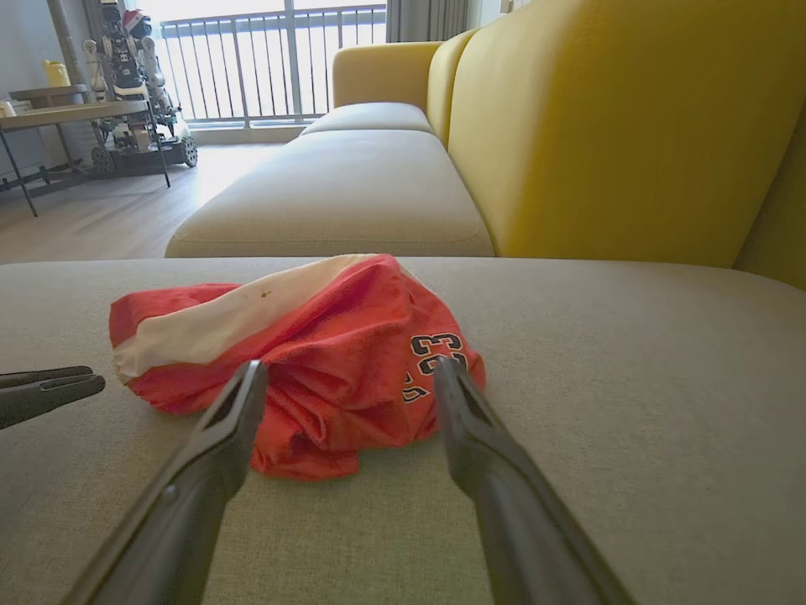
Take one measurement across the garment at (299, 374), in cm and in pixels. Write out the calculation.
True span ≈ 11.8 cm
Endpoints: (281, 272), (319, 480)
Span in pixels = √((319 - 281)² + (480 - 272)²) = 211 px
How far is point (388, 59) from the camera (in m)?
2.54
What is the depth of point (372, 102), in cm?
268.1
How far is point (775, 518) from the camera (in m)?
0.19
